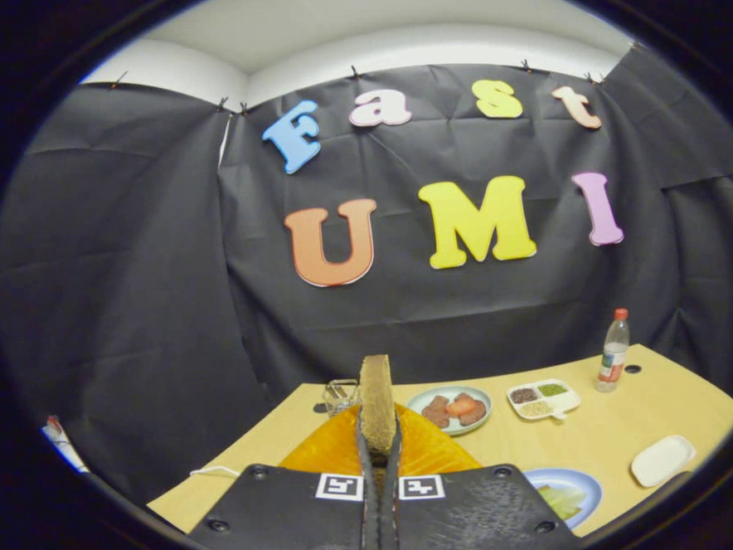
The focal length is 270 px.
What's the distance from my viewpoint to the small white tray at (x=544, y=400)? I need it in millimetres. 444 mm
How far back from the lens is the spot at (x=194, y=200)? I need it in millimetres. 828 mm
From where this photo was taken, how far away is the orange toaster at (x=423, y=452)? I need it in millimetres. 80 mm
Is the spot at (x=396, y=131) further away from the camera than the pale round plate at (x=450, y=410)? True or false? True
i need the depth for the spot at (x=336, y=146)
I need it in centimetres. 90.7 cm
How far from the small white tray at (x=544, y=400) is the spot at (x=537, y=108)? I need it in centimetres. 117.2 cm
